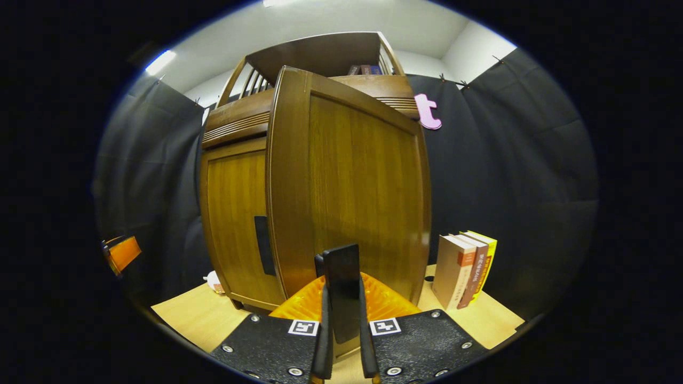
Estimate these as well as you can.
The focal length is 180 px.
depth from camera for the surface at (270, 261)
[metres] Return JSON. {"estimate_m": 0.320}
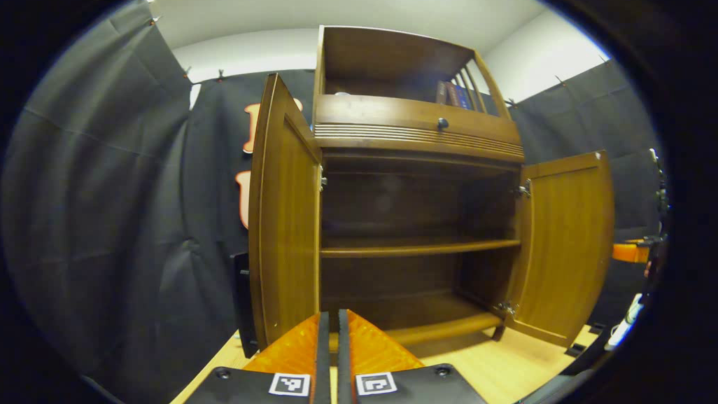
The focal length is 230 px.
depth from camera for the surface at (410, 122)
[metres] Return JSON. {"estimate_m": 0.468}
